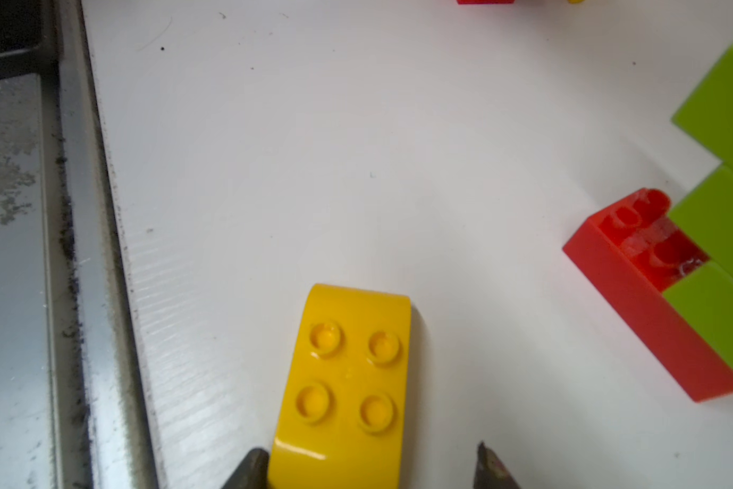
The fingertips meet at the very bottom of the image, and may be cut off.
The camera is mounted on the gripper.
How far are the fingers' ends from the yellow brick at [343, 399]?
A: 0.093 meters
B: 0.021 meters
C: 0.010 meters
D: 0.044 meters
B: 0.021 meters
